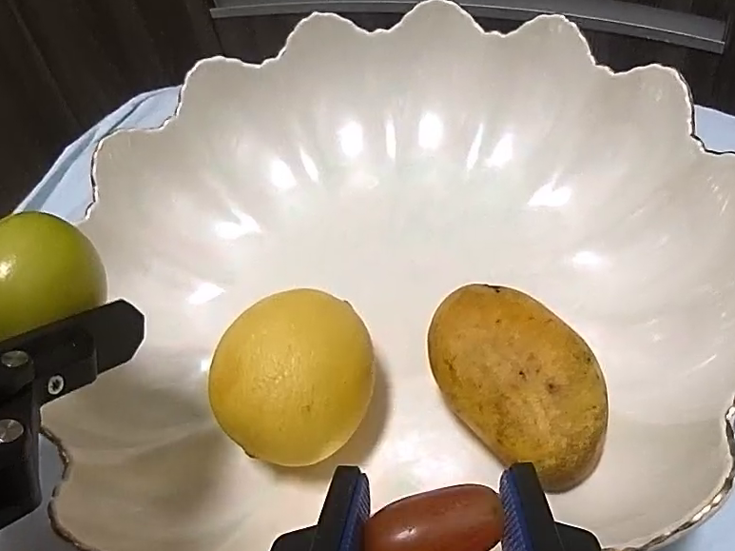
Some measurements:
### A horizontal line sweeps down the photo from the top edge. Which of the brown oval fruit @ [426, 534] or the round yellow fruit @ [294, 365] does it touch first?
the round yellow fruit

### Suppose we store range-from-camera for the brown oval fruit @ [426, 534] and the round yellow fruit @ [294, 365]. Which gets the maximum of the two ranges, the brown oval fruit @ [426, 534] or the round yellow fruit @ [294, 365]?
the round yellow fruit

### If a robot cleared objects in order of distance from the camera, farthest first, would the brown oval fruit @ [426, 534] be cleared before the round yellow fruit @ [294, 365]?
no

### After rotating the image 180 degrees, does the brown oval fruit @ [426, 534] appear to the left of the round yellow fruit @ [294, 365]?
yes

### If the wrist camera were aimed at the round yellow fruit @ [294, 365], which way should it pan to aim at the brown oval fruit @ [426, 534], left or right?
right

